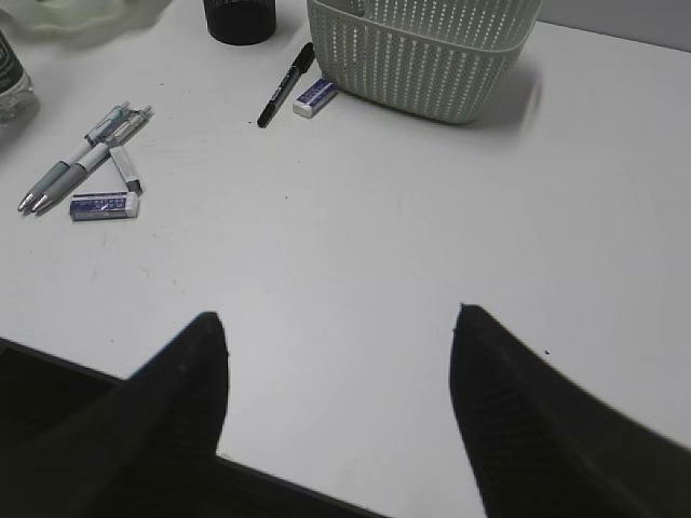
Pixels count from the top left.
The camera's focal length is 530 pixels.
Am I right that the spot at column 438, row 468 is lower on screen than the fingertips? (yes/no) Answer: Yes
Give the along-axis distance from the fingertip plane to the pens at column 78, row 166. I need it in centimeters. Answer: 33.8 centimeters
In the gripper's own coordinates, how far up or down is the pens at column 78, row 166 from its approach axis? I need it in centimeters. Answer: Down: 5.7 centimeters
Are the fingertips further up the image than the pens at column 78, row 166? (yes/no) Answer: No
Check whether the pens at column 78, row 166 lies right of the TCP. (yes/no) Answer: No
